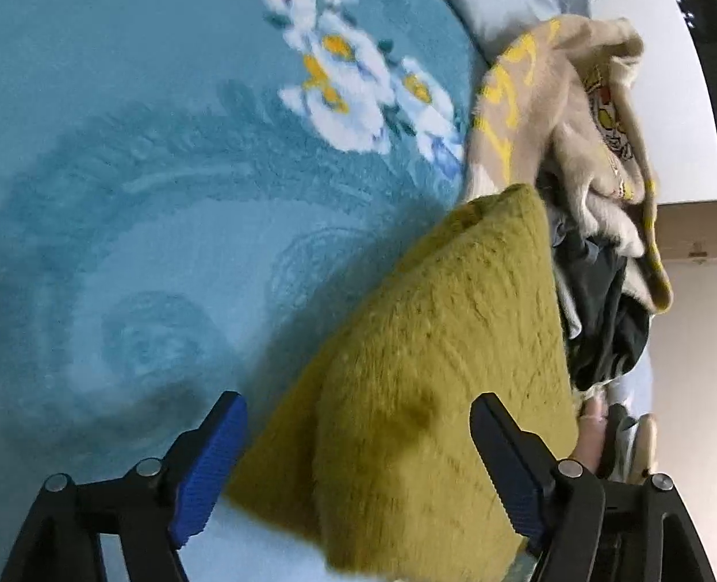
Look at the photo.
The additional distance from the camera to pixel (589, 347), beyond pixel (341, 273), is 21.2 centimeters.
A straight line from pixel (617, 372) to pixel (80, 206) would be 60.1 centimeters long.
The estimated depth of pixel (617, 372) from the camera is 41.0 centimeters.
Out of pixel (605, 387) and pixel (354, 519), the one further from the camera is pixel (605, 387).
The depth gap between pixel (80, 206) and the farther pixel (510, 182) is 19.8 centimeters.
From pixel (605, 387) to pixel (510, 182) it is 57.5 centimeters.
